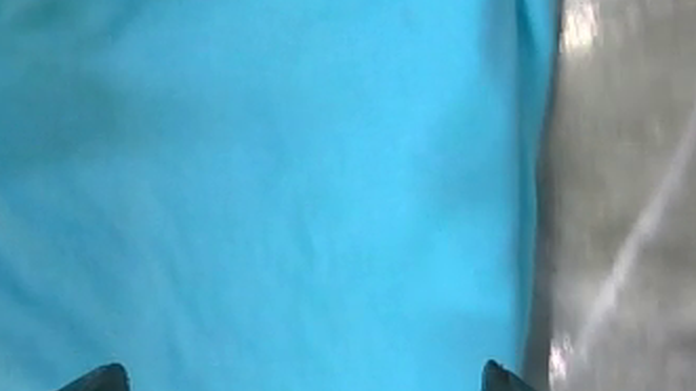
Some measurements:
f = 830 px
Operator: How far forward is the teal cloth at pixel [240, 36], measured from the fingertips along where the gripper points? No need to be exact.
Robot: About 12 centimeters, forward only.
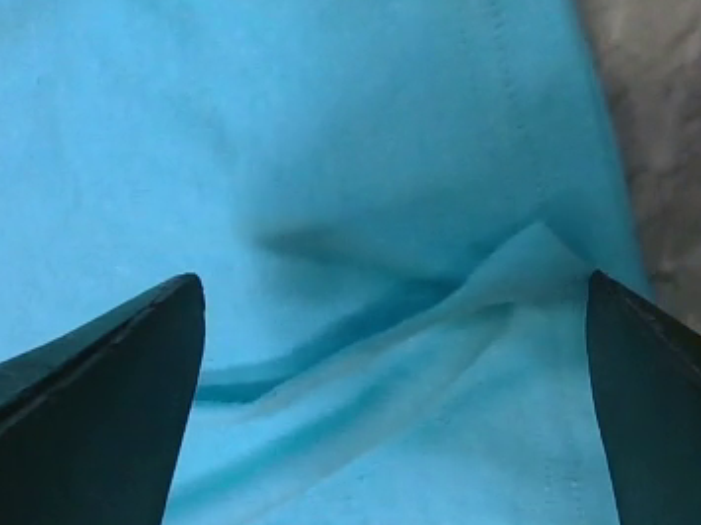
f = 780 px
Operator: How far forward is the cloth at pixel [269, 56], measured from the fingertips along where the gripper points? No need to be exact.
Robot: About 4 centimeters, forward only.
